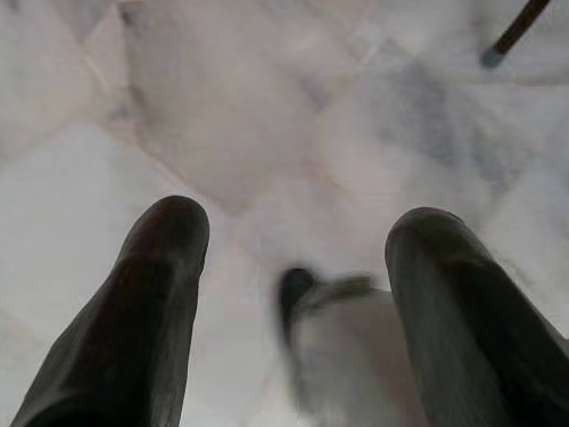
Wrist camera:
[request] Give a pixel on the marble floor, and its distance along the optical axis in centimeters.
[reply] (237, 109), 65.1 centimetres
[request] Estimate the camera's range to point (499, 174). Give it in centimeters. Just the number.
[reply] 67.3
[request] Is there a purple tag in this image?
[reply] No
[request] Report the depth value at point (397, 68). Give it in centimeters. Just the number.
[reply] 67.0
